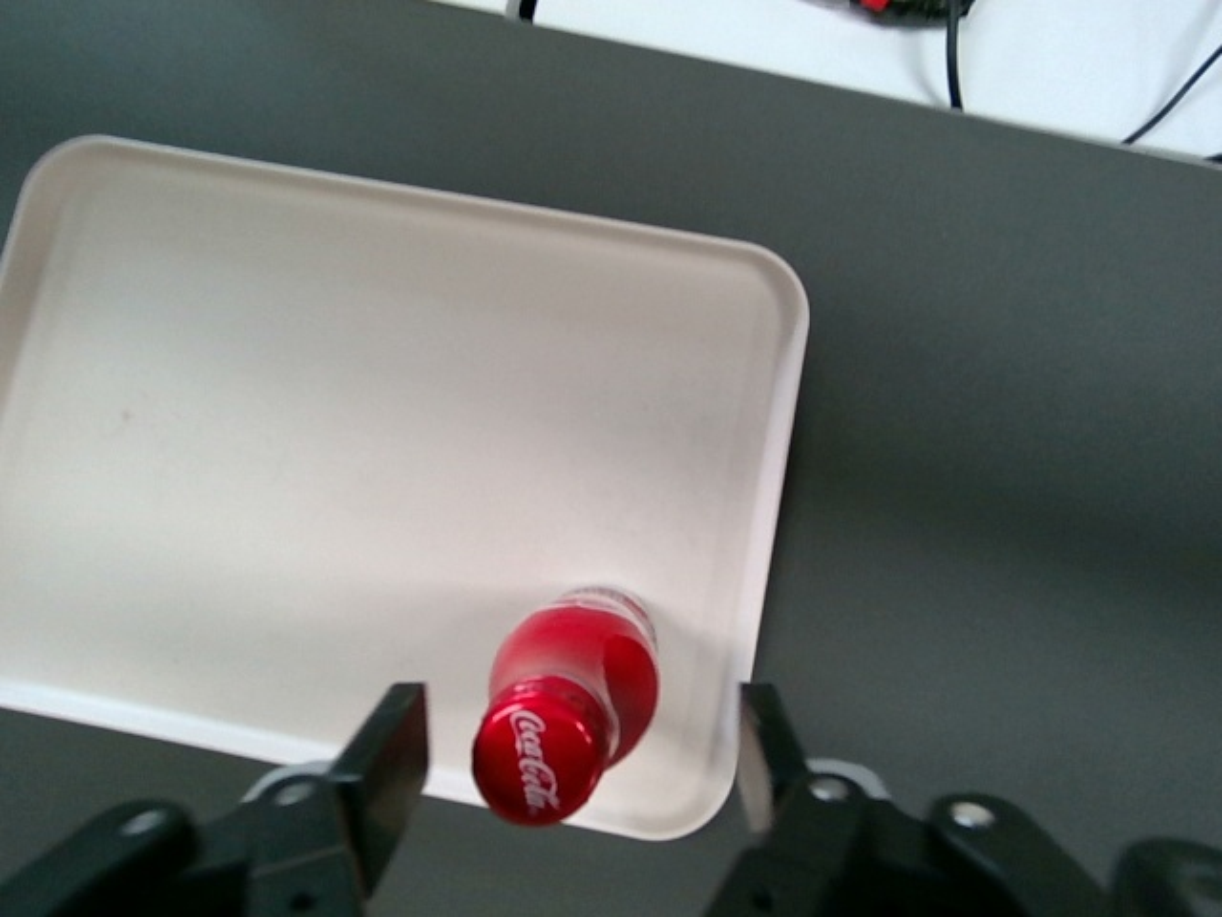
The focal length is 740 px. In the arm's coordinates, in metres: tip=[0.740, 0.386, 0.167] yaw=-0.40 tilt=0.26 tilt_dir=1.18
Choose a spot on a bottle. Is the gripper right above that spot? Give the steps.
Bottle: pixel (575, 669)
Where the gripper would land: (577, 700)
Error right in the image ≈ -0.002 m
Error up in the image ≈ 0.005 m
Image right, in the arm's axes = (cos(yaw), sin(yaw)) = (cos(-0.40), sin(-0.40)) = (0.921, -0.389)
Image up, in the arm's axes = (-sin(yaw), cos(yaw)) = (0.389, 0.921)
Move = error right * image right + error up * image up = -0.002 * (0.921, -0.389) + 0.005 * (0.389, 0.921) = (0.000, 0.005) m
New position = tip + move = (0.740, 0.386) + (0.000, 0.005) = (0.740, 0.391) m
Distance to move = sqrt(0.000^2 + 0.005^2) = 0.005 m
Lined up (within 0.02 m)? 0.005 < 0.02, so yes
